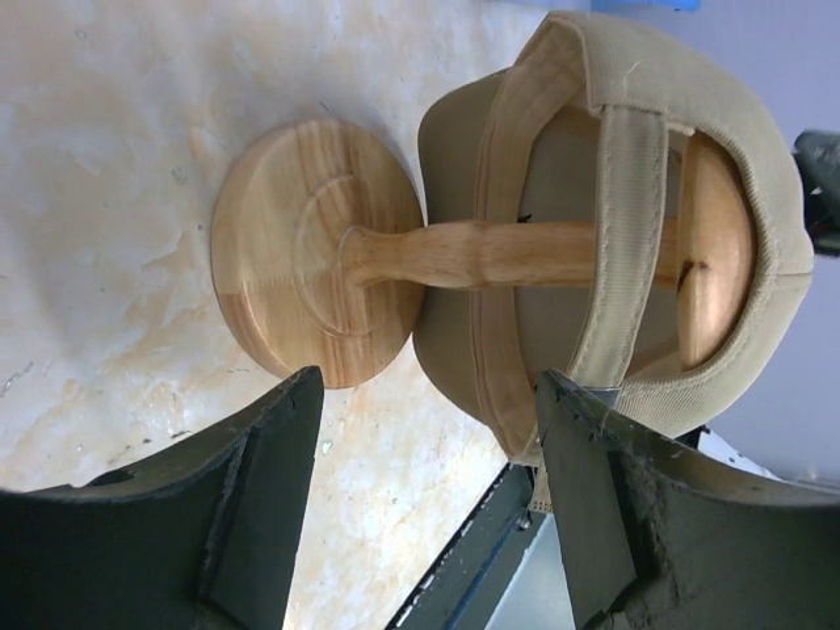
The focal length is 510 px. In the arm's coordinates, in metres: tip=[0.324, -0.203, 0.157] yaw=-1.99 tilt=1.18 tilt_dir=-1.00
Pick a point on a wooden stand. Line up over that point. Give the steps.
Wooden stand: at (313, 251)
Spot straight below the gripper: (184, 359)
Gap right in the picture ≈ 0.055 m
Gap up in the picture ≈ 0.054 m
Picture right, in the arm's axes = (cos(yaw), sin(yaw)) = (cos(-1.99), sin(-1.99)) = (-0.407, -0.913)
Picture up, in the arm's axes = (-sin(yaw), cos(yaw)) = (0.913, -0.407)
Move = gap right · picture right + gap up · picture up = 0.055 · (-0.407, -0.913) + 0.054 · (0.913, -0.407) = (0.027, -0.072) m
New position = tip + move = (0.324, -0.203) + (0.027, -0.072) = (0.351, -0.275) m
Distance to move = √(0.027² + (-0.072)²) = 0.077 m
Lined up before moving (within 0.02 m)? 0.077 ≥ 0.02, so no
